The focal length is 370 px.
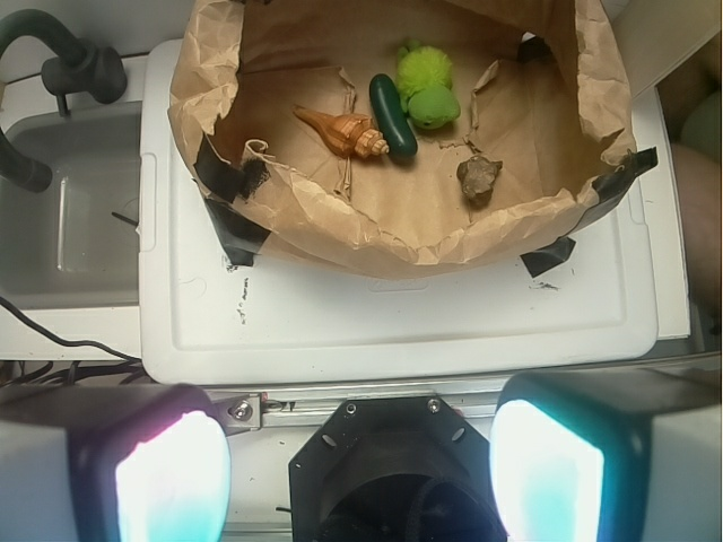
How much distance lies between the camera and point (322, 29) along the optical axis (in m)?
0.287

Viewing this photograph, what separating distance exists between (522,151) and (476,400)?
0.657 ft

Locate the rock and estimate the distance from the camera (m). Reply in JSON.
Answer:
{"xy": [481, 177], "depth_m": 0.270}

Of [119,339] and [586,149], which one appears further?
[119,339]

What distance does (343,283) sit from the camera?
0.289 meters

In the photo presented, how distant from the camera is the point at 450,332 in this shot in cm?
28.3

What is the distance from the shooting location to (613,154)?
182 millimetres

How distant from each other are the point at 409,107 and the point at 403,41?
0.206 ft

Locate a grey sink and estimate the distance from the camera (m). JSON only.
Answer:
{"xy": [69, 202], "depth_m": 0.380}

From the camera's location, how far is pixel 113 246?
37.5cm

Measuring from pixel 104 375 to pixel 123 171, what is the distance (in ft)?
0.690

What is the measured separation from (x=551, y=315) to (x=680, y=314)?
11.3 cm

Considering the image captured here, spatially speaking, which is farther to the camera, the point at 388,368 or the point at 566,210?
the point at 388,368

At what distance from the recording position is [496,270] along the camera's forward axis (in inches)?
11.27

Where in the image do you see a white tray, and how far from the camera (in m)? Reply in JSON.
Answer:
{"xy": [395, 328], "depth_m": 0.285}

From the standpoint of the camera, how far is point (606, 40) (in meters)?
0.189

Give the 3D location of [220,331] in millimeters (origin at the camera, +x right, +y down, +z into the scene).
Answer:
(-96, 43, 290)

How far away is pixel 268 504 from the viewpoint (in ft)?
0.925

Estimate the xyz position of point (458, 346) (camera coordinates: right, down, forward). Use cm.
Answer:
(8.7, 5.3, 28.1)

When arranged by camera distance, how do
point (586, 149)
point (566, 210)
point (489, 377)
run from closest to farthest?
point (566, 210), point (586, 149), point (489, 377)
